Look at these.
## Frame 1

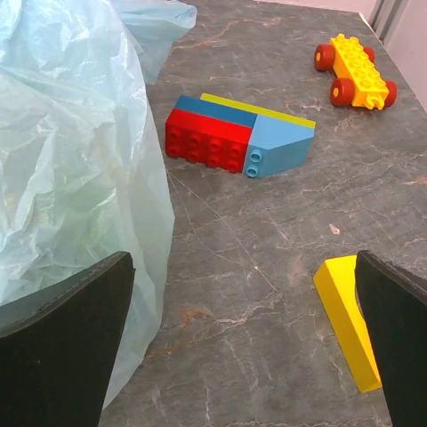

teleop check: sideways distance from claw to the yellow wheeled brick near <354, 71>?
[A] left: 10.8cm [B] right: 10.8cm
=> B
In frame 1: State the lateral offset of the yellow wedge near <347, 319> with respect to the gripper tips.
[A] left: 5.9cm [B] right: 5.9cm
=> B
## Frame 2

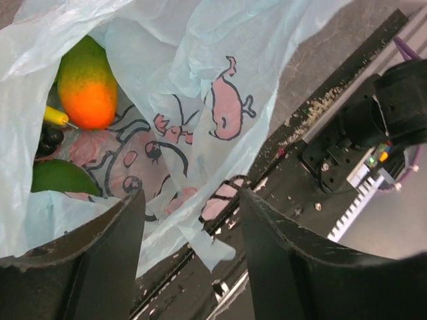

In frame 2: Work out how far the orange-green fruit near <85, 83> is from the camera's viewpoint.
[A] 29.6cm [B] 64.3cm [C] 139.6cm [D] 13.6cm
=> A
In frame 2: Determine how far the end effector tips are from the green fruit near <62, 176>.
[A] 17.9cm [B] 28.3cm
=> A
